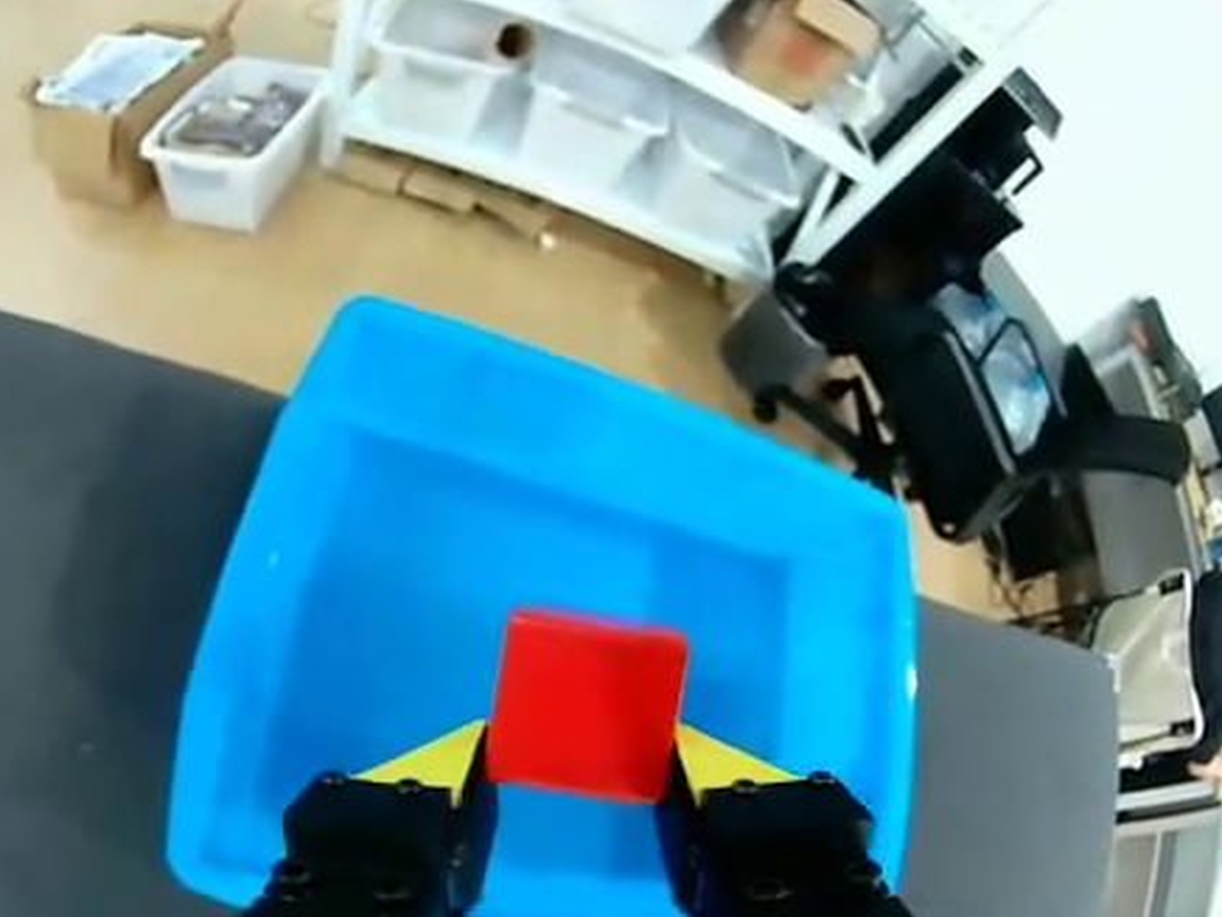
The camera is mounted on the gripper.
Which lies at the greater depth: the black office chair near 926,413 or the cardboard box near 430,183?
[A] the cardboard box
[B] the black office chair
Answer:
A
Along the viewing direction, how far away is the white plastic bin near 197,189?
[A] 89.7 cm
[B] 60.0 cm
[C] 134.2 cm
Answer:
A
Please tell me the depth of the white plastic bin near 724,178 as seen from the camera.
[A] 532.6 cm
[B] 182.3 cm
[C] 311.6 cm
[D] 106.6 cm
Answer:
D
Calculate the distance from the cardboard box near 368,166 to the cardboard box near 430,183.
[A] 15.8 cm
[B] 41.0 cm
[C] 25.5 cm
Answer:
A
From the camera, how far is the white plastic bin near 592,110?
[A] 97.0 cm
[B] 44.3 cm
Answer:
A
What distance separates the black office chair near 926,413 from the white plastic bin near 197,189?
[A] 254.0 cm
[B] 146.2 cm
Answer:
B
